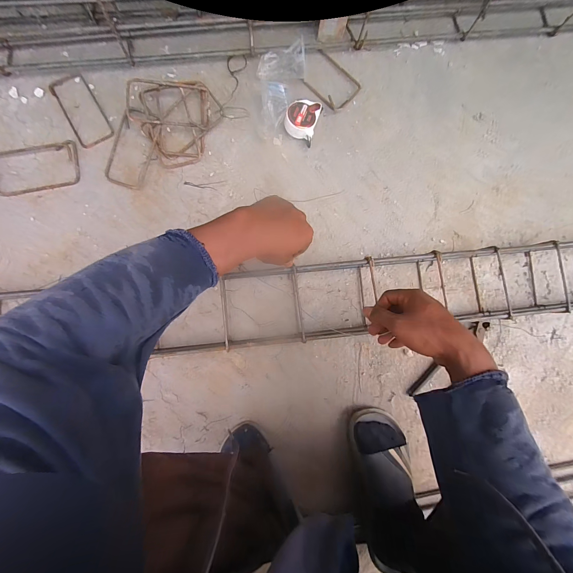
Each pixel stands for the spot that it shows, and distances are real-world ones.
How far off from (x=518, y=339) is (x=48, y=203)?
1.012 m

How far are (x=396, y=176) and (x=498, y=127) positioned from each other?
27.6 centimetres

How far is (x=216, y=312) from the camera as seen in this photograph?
54.2 cm

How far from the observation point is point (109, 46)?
22.15 inches

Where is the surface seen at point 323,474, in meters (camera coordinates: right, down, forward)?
(0.073, 0.373, 0.541)

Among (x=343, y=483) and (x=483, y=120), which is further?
(x=483, y=120)

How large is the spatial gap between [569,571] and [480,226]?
570 millimetres

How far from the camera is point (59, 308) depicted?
21.9cm

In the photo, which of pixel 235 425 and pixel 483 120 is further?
pixel 483 120

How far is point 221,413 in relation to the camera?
53.4 cm

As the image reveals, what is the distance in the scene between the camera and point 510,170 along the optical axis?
624 millimetres

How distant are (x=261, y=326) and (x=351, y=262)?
21.8cm

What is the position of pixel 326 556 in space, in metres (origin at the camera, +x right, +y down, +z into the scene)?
(0.030, 0.204, 0.206)

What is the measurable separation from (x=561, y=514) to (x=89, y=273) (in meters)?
0.471

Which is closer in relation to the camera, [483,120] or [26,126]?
[26,126]

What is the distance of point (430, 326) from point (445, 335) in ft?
0.061

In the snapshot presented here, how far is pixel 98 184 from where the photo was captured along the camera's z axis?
539 mm

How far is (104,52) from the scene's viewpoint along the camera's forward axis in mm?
568

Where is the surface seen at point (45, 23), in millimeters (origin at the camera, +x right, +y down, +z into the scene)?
(-483, -527, 545)

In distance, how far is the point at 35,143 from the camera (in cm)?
54.0

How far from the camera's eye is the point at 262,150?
0.567m
